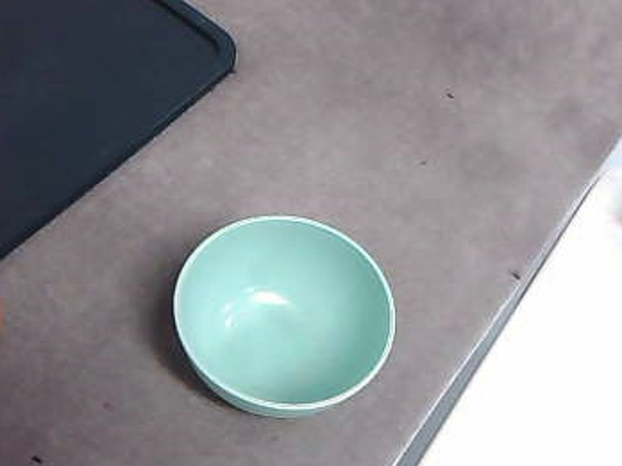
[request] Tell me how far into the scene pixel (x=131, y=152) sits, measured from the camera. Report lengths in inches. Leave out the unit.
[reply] 21
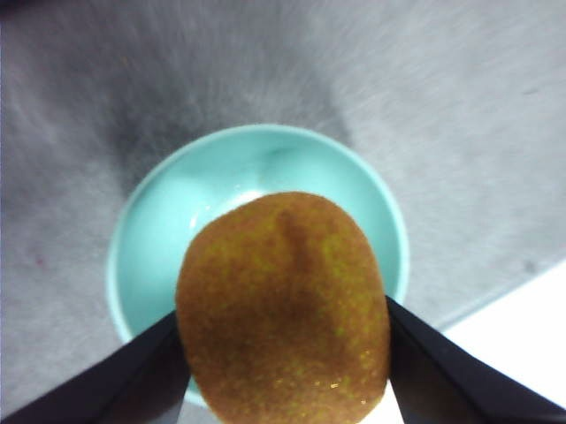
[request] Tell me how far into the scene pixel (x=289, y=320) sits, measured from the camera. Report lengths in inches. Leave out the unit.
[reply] 3
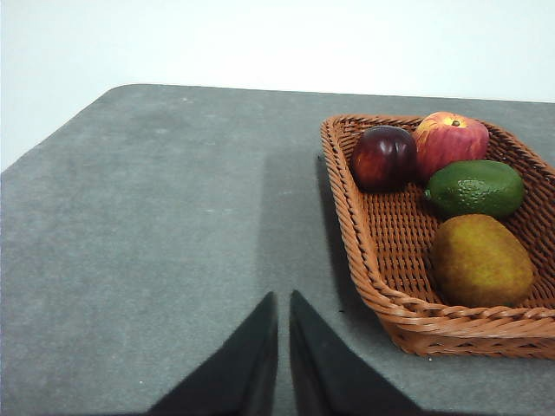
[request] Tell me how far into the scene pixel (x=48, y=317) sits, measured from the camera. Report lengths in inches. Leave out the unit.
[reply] 10
